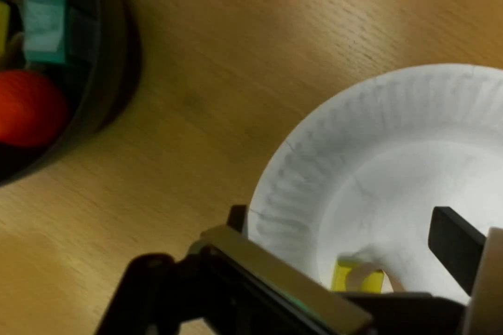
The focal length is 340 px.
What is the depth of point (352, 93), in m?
0.197
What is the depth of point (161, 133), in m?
0.222
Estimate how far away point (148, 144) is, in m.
0.224
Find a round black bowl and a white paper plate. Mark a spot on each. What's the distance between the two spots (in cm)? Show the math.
Round black bowl: at (8, 162), depth ≈ 19.4 cm
White paper plate: at (447, 134), depth ≈ 20.2 cm
Difference across the image ≈ 25.4 cm
Depth difference = 20.2 - 19.4 = 0.8 cm
Distance = √(difference across the image² + depth difference²) = √(25.4² + 0.8²) = 25.4 cm
